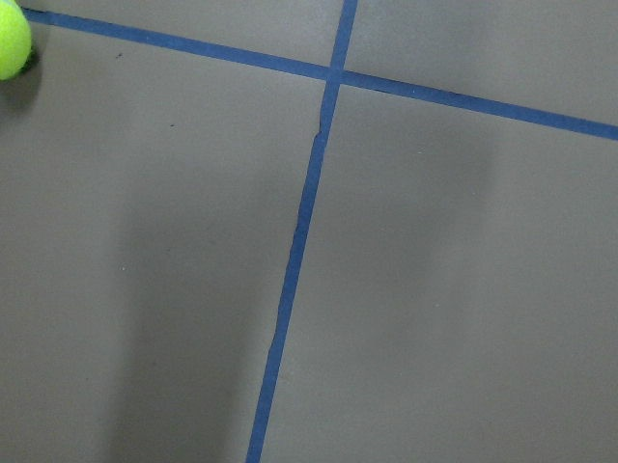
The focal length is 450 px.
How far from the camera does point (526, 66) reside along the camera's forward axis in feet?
1.064

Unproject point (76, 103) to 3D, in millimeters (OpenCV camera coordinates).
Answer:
(-172, -93, 329)

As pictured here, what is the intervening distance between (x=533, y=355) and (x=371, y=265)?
13.5cm

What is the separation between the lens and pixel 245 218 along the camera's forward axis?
1.076 ft

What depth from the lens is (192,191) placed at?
1.077ft

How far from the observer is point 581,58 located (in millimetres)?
324

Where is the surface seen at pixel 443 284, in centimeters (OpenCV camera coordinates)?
(9.7, 3.9, 32.6)

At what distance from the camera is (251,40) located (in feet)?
1.073

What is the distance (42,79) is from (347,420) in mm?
338

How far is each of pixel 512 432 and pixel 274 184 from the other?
25.1cm

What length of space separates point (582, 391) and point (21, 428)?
16.35 inches

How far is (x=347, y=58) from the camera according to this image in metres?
0.326

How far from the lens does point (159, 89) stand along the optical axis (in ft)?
1.077

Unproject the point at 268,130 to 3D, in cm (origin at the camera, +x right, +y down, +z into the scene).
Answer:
(-3.0, -7.3, 32.7)

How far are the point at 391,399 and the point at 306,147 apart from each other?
19.5 centimetres

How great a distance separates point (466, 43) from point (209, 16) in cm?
18.9

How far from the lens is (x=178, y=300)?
1.079 ft

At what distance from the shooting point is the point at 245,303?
12.92 inches
